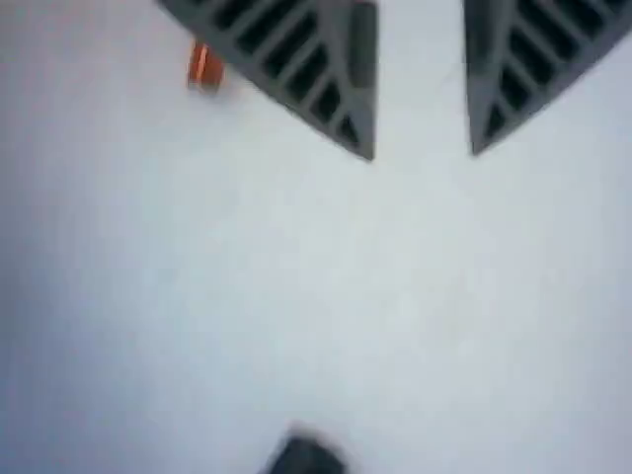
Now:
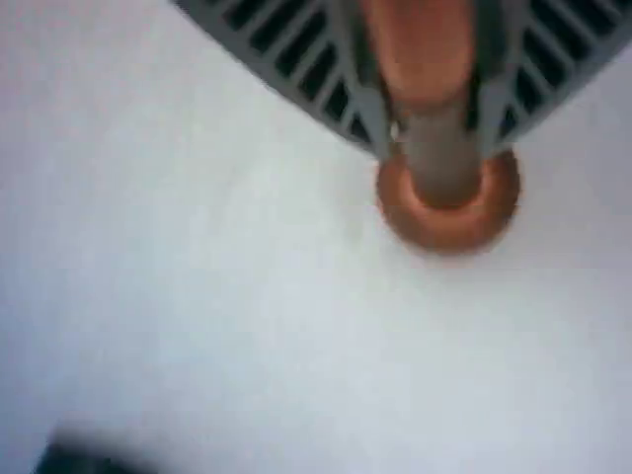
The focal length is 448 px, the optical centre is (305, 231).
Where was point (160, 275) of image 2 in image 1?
[180, 181]
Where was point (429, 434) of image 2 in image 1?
[313, 304]
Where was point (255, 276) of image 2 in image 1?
[235, 193]
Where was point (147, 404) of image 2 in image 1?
[151, 259]
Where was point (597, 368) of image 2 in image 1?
[409, 280]
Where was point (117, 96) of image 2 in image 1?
[183, 78]
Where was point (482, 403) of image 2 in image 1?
[345, 290]
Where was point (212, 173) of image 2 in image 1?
[225, 130]
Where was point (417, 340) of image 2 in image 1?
[317, 246]
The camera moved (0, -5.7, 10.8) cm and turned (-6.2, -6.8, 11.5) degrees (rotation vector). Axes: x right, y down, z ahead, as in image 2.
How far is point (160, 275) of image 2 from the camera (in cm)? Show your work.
Match in image 1: (180, 181)
Lens distortion: small
With the camera's turn undone = (180, 181) rotated by (6.2, 6.8, -11.5) degrees = (222, 154)
Parallax in y = 154 - 275 = -121 px
Pixels from centre = 154 - 231 = -77 px
Depth = (focal length × move down - pixels from centre × move ahead) / parallax = (448 × (-5.7) - (-77) × 10.8) / (-121) = (-2553.6 - (-831.6)) / (-121) = -1722 / (-121) = 14.2 cm
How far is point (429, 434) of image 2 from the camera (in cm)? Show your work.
Match in image 1: (313, 304)
Lens distortion: small
With the camera's turn undone = (313, 304) rotated by (6.2, 6.8, -11.5) degrees = (375, 247)
Parallax in y = 247 - 434 = -187 px
Pixels from centre = 247 - 231 = 16 px
Depth = (focal length × move down - pixels from centre × move ahead) / parallax = (448 × (-5.7) - 16 × 10.8) / (-187) = (-2553.6 - 172.8) / (-187) = -2726.4 / (-187) = 14.6 cm
